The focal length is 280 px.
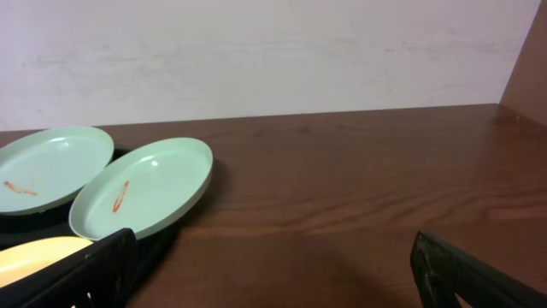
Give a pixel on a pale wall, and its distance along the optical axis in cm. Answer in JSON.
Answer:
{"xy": [257, 51], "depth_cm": 54.9}

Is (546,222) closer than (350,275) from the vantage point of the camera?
No

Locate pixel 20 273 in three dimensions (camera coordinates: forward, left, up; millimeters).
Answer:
(279, 254, -122)

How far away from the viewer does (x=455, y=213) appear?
338mm

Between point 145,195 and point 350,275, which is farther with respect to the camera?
point 145,195

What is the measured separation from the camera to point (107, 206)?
355 mm

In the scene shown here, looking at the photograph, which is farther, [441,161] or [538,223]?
[441,161]

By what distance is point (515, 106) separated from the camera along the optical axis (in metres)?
0.593

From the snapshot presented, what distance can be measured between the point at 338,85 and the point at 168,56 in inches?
13.91

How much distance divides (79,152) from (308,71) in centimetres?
44.5

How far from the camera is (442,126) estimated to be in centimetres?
54.6

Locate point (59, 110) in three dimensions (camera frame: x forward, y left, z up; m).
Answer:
(0.587, 0.452, 0.090)

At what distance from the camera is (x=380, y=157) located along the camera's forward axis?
0.454m

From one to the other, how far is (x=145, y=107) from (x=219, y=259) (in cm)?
42.4

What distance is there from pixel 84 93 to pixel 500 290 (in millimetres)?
689

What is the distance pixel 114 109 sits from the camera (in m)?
0.593

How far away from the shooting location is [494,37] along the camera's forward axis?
55.8 centimetres

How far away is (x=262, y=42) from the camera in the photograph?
54.0 cm
